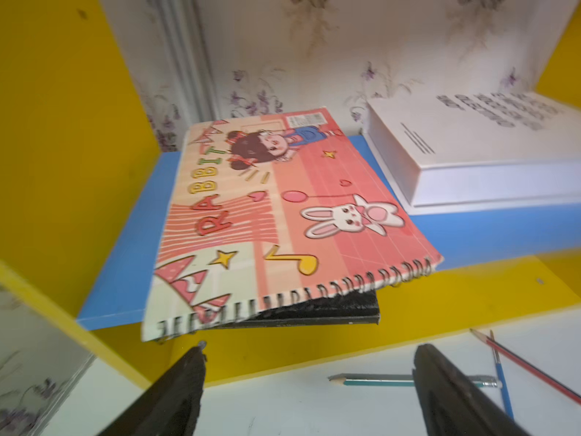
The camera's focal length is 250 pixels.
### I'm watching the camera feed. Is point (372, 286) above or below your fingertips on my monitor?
above

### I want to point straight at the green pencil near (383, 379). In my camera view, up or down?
down

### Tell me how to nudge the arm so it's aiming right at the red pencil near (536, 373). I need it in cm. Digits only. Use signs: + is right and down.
[23.0, 15.9]

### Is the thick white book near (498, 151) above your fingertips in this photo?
yes

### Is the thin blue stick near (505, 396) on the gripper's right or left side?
right

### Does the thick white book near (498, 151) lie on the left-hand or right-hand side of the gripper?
right

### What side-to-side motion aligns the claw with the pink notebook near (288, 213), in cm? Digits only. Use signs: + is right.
-2.0

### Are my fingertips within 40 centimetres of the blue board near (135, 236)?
yes

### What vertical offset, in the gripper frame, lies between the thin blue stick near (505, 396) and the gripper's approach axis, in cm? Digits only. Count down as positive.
16.6

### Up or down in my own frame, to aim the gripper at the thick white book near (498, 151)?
up

